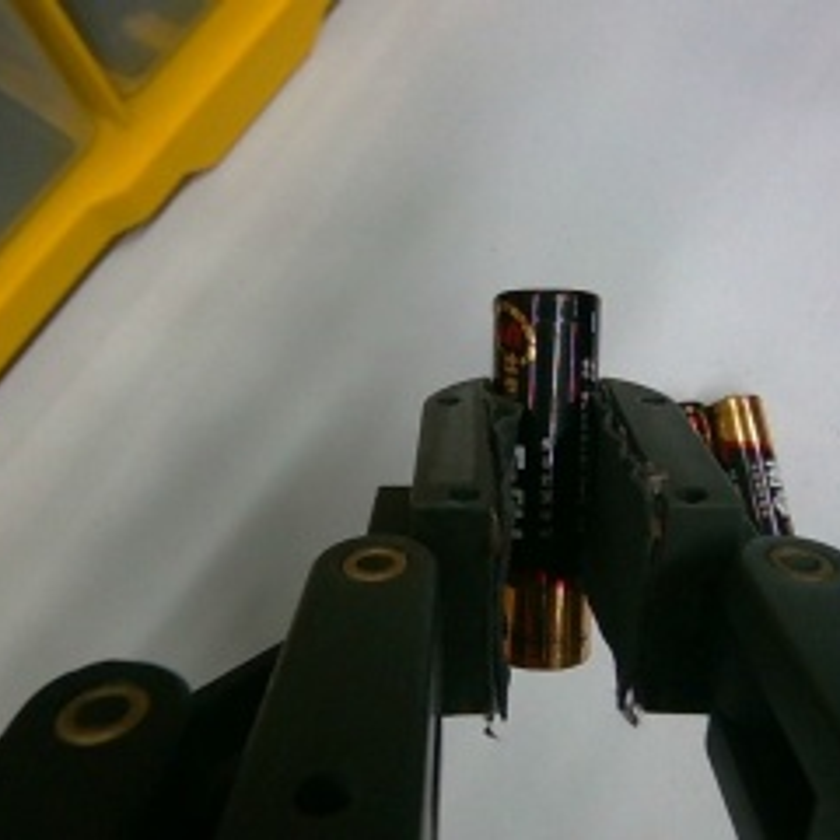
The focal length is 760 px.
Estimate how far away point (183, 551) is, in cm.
18.5
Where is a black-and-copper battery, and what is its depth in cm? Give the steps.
Pixel: (547, 320)
Edges: (546, 292), (546, 666)
Size in the image = 666 - 292 = 374 px
True size ≈ 4.5 cm
Distance = focal length * true size / size in the image = 760 * 4.5 / 374 = 9.1 cm
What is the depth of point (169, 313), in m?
0.20
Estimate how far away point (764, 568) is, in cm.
6.6
